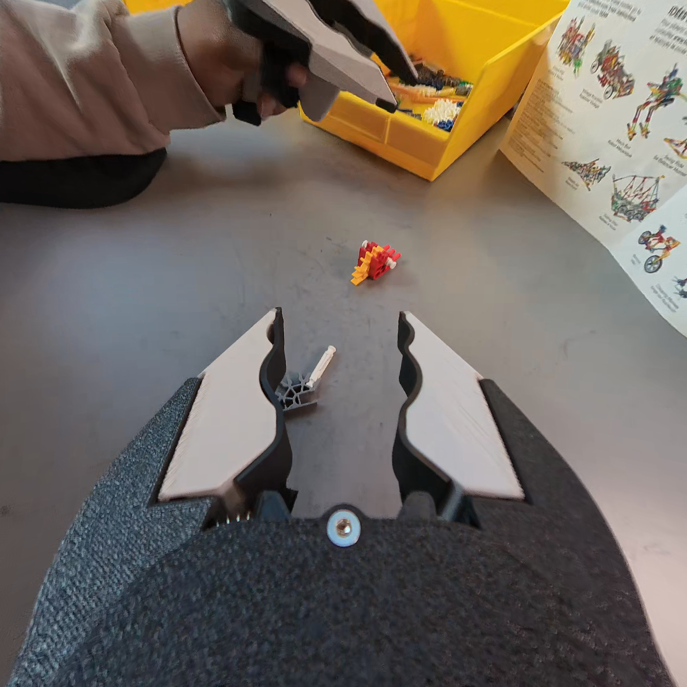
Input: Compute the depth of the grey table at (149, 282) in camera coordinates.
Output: About 21.9 cm from the camera.
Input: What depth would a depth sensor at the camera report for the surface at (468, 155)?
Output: About 34.6 cm.
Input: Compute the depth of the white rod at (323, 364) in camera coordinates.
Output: Roughly 19.2 cm from the viewpoint.
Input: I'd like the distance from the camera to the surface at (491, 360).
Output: Close to 20.9 cm.
